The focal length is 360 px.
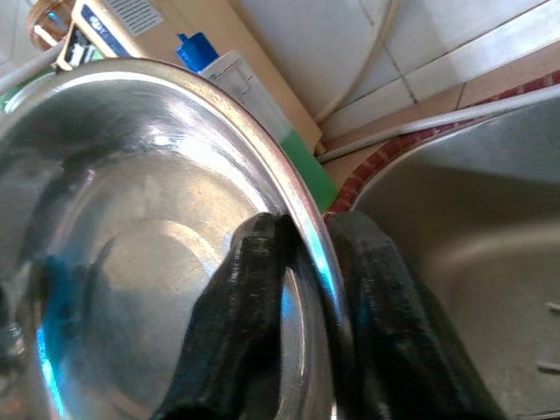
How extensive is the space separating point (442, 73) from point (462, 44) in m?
0.032

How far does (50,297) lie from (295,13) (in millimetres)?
379

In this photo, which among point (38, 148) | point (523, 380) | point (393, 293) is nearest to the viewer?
point (393, 293)

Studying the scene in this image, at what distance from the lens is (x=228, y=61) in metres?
0.292

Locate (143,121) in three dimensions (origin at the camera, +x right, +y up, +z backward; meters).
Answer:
(-0.046, 0.029, -0.120)

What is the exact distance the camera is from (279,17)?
0.415m

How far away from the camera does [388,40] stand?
1.209ft

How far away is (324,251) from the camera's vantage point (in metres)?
0.073

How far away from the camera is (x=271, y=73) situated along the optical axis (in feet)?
1.367

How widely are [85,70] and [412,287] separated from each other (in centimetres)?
10.7

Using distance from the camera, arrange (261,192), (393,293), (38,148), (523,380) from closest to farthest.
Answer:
(393,293) < (261,192) < (38,148) < (523,380)

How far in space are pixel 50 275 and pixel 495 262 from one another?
1.217 ft

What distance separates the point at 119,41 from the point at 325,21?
21.7cm

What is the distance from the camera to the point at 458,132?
0.311m

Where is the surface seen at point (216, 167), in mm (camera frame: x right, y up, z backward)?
(-21, 13, -117)

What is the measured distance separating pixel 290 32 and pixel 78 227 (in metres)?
0.360

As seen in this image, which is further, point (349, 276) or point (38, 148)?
point (38, 148)

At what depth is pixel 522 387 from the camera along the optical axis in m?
0.260

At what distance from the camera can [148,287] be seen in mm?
138

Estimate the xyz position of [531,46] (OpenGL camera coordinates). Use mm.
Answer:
(227, 142, -315)

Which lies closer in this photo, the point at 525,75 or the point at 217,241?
the point at 217,241

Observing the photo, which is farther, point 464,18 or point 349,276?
point 464,18

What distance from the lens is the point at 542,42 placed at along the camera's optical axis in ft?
1.015
